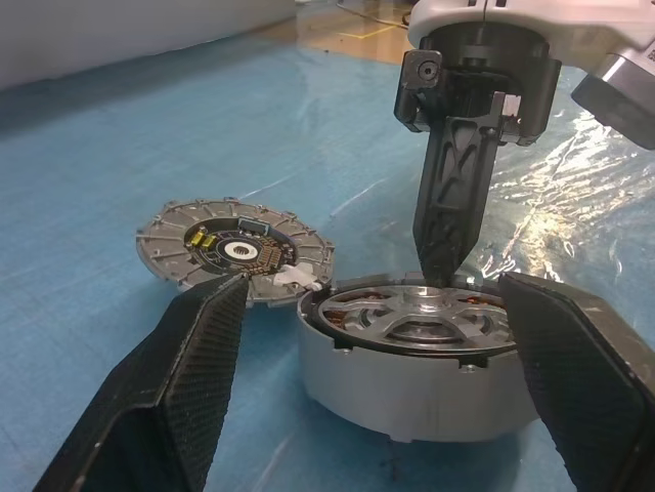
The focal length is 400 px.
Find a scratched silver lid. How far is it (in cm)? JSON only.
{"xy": [199, 241], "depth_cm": 17.9}
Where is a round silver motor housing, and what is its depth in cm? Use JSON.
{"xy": [446, 399], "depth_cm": 11.2}
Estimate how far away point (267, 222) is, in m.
0.201
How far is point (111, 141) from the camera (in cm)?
37.9
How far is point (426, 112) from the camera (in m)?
0.164
